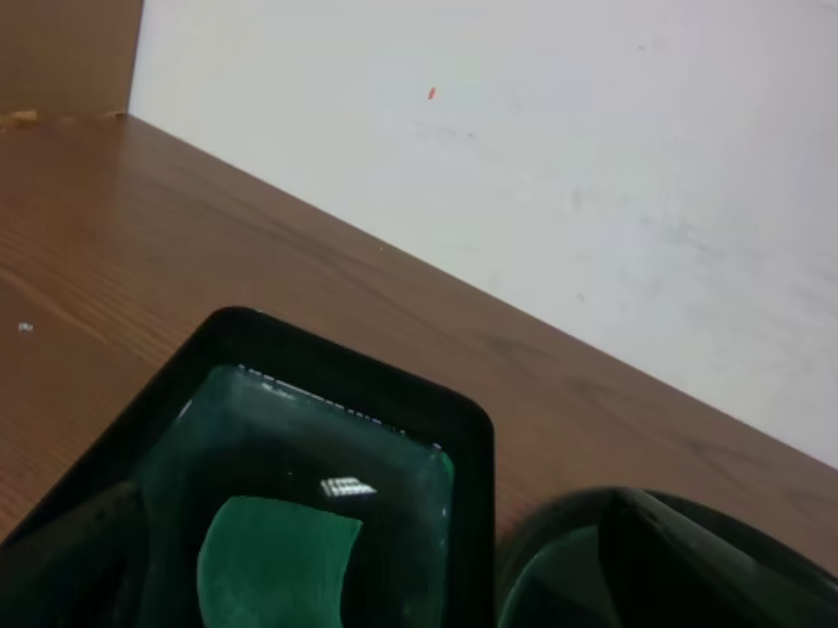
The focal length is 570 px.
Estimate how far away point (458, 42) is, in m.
0.557
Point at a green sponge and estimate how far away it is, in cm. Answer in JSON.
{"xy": [273, 560], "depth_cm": 24.5}
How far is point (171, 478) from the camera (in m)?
0.294
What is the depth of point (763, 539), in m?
0.392
